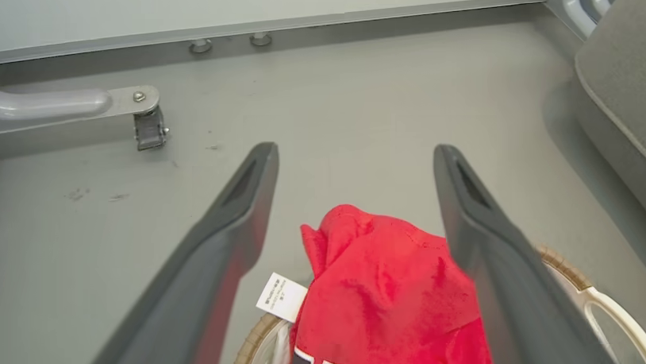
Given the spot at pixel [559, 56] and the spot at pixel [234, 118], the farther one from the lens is the spot at pixel [559, 56].
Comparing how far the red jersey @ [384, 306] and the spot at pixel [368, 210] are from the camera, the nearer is the red jersey @ [384, 306].
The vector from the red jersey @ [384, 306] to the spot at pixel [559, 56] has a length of 0.655 m.
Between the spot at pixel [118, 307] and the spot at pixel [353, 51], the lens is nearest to the spot at pixel [118, 307].
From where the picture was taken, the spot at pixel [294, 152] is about 0.557 m away.
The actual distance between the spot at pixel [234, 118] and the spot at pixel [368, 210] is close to 0.244 m.
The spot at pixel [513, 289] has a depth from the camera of 0.066 m.
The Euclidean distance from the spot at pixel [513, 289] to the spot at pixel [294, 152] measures 0.500 m.
